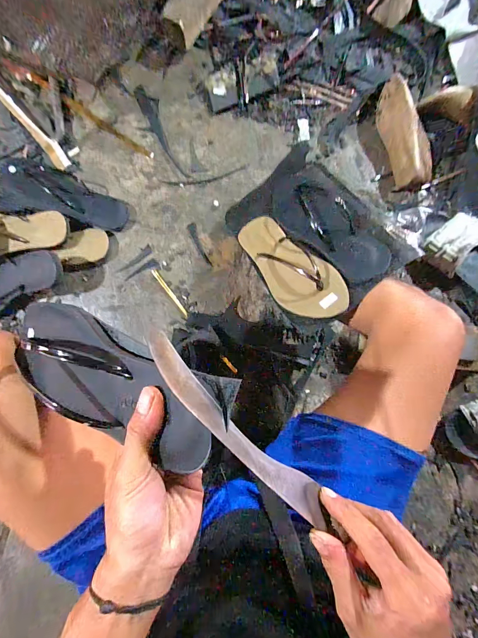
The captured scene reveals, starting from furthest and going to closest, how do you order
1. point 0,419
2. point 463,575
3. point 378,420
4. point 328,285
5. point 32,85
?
1. point 32,85
2. point 463,575
3. point 328,285
4. point 378,420
5. point 0,419

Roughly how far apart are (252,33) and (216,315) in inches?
24.74

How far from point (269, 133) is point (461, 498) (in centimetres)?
83.7

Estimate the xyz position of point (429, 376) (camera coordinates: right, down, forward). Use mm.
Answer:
(233, 70, 387)

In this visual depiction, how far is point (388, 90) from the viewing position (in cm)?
66.4

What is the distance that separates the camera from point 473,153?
651 mm

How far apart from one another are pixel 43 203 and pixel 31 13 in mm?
388

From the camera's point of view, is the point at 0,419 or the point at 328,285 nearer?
the point at 0,419

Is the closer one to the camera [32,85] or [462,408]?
[462,408]

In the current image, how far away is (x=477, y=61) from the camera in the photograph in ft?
2.19

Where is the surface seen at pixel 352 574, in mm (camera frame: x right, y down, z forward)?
(84, 189, 234)

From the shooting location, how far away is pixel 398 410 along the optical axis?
387 mm

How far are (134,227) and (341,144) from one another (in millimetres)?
484

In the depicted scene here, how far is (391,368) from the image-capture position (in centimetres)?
39.4

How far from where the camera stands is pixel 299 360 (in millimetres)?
645

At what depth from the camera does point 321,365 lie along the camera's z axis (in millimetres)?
645

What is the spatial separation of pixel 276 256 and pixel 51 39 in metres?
0.69

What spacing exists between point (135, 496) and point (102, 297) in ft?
1.69

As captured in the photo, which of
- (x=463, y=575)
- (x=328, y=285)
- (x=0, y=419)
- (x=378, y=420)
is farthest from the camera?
(x=463, y=575)

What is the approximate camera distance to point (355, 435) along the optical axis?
39.8 cm

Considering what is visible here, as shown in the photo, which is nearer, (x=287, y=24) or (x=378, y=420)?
(x=378, y=420)

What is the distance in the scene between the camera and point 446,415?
61.3cm

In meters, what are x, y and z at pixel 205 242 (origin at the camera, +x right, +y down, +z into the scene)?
(-0.070, -0.162, 0.666)
